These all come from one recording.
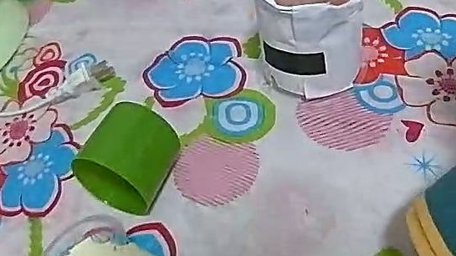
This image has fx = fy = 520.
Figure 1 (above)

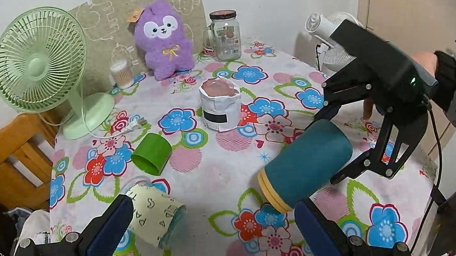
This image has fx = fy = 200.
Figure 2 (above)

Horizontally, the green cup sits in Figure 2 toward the left.
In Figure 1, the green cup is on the left.
